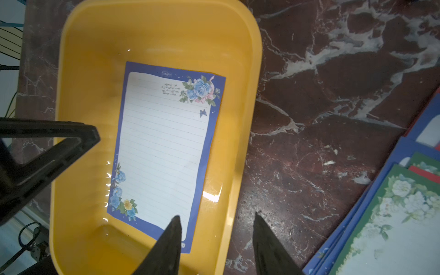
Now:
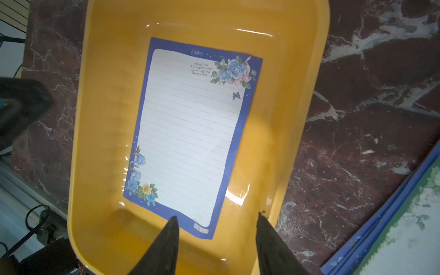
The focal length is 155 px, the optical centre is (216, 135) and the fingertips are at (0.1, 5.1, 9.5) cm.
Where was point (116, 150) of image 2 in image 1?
[99, 168]
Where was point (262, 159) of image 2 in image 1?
[230, 172]
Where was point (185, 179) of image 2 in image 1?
[162, 194]
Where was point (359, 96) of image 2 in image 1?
[316, 109]
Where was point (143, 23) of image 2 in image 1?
[117, 49]
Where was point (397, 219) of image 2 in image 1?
[359, 230]
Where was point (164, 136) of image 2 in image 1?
[141, 153]
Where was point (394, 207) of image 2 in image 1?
[356, 218]
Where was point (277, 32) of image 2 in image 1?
[235, 53]
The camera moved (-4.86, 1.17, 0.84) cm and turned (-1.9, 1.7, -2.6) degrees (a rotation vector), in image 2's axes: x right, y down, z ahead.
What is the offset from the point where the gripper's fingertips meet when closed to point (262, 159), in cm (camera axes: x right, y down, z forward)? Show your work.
Match in image 1: (230, 172)
Lens distortion: small
Corrected for the turn = (230, 172) rotated by (1.9, -1.7, 2.6) degrees = (224, 167)
Shift in x = 224 − 262 = -38 px
Pixels from centre = 224 − 216 = 8 px
Depth = (focal length × move right − pixels from centre × move ahead) / shift = (155 × (-4.86) − 8 × 0.84) / (-38) = (-753.3 − 6.72) / (-38) = -760.02 / (-38) = 20.0 cm
Right of the camera ≈ 6.1 cm
Down from the camera ≈ 2.9 cm
From the fingertips = (right, down, depth) − fingertips = (6.1, 2.9, 20.0) − (0.1, 5.1, 9.5) = (6.0, -2.2, 10.5) cm
Would closing now pinch that exact spot? no
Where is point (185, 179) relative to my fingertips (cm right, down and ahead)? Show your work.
Match in image 1: (162, 194)
Lens distortion: small
Corrected for the turn = (162, 194) rotated by (1.9, -1.7, 2.6) degrees = (155, 186)
Shift in x = 155 − 185 = -30 px
Pixels from centre = 155 − 216 = -61 px
Depth = (focal length × move right − pixels from centre × move ahead) / shift = (155 × (-4.86) − (-61) × 0.84) / (-30) = (-753.3 − (-51.24)) / (-30) = -702.06 / (-30) = 23.4 cm
Right of the camera ≈ -4.6 cm
Down from the camera ≈ 6.2 cm
From the fingertips = (right, down, depth) − fingertips = (-4.6, 6.2, 23.4) − (0.1, 5.1, 9.5) = (-4.7, 1.1, 13.9) cm
Would closing now pinch that exact spot? no
